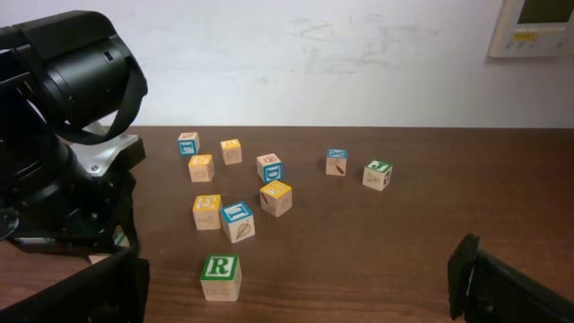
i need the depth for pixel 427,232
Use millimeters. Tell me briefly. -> It's 344 mm away.
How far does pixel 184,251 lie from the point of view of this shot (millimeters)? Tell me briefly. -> I'd say 327 mm.
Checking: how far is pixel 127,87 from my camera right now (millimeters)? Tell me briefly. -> The camera is 185 mm from pixel 127,87.
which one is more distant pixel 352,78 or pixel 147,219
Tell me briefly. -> Pixel 352,78 is deeper.
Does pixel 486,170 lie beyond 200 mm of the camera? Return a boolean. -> True
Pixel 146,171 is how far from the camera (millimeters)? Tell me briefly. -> Depth: 482 mm.
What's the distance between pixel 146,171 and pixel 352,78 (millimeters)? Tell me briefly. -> That's roughly 417 mm.
